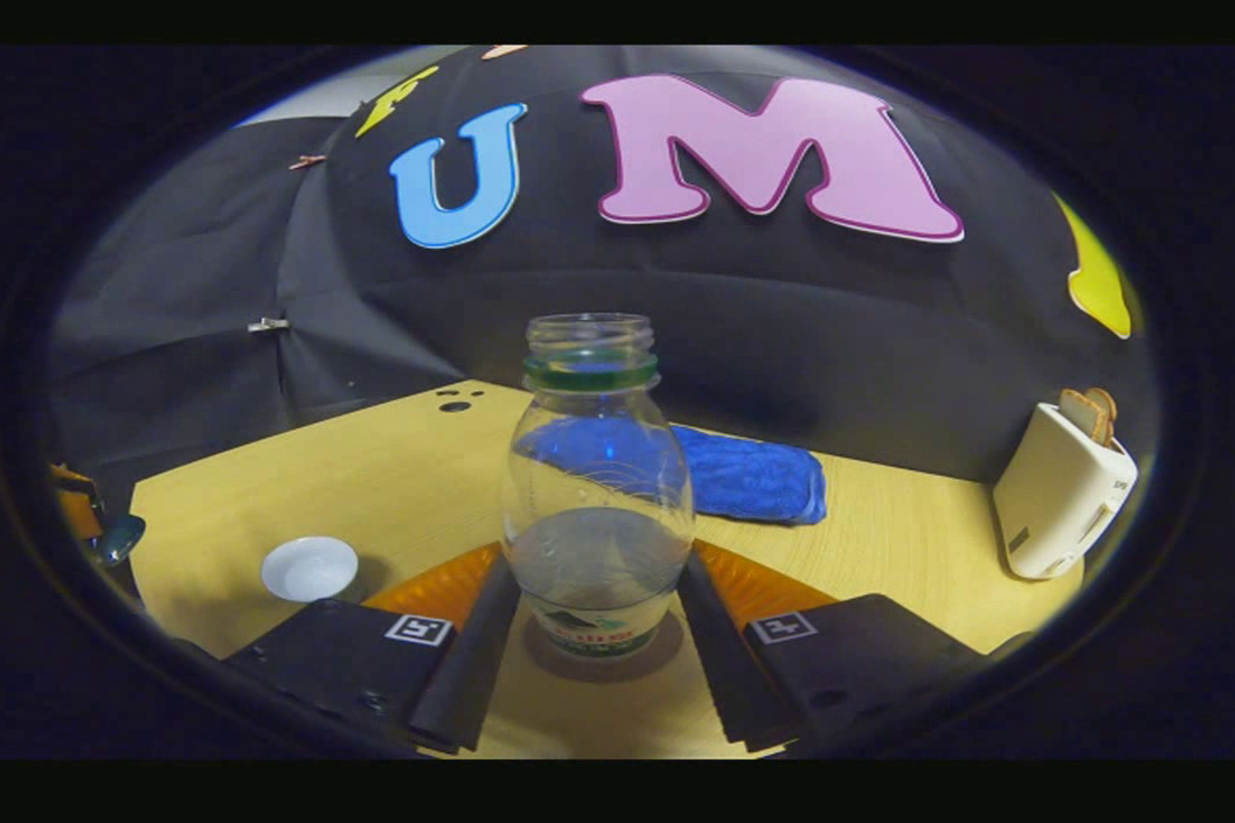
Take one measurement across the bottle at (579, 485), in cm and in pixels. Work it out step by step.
True size ≈ 5.8 cm
Edges: (502, 485), (689, 485)
Size in the image = 689 - 502 = 187 px
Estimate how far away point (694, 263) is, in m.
0.379
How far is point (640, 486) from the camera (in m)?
0.099
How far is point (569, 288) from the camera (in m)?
0.492
